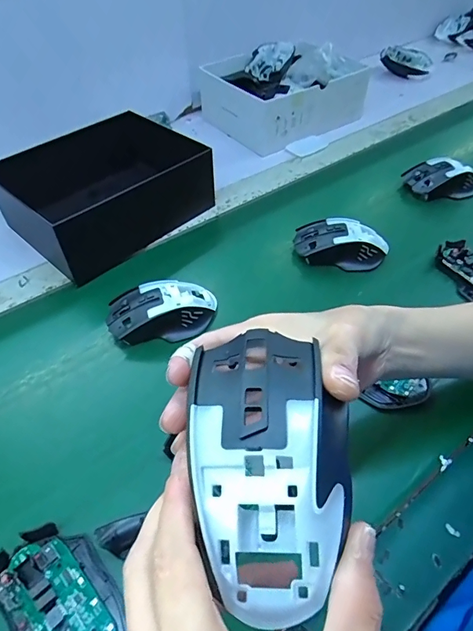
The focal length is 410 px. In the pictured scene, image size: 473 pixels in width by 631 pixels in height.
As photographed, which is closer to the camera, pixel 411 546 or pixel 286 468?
pixel 286 468

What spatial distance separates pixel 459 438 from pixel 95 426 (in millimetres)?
341

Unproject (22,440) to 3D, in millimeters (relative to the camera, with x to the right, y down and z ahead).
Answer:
(-210, 123, 405)

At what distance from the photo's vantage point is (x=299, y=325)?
23.0 cm

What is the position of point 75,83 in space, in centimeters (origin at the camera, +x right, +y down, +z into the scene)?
(-27.9, -40.3, 71.7)

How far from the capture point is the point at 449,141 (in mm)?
747

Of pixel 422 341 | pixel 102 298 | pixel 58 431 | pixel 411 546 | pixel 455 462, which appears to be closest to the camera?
pixel 422 341

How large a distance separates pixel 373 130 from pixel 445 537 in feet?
2.183

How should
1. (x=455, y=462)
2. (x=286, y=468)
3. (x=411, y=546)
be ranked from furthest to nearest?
(x=455, y=462) → (x=411, y=546) → (x=286, y=468)

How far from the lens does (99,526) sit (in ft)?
1.011

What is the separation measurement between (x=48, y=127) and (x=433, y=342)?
74.8cm

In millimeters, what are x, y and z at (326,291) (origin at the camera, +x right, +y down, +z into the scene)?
(113, -30, 519)

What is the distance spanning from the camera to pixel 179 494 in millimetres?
161

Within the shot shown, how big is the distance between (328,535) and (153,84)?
79.2 centimetres

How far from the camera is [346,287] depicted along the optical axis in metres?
0.509

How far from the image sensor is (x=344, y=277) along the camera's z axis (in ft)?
1.653

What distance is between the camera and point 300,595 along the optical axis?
0.153m

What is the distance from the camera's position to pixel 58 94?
0.723 metres

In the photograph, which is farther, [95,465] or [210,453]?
[95,465]

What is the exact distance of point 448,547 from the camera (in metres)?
0.308

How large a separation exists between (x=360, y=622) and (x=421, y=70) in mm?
1060

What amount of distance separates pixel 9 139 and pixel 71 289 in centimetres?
40.6

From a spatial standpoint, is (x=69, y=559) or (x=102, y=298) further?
(x=102, y=298)
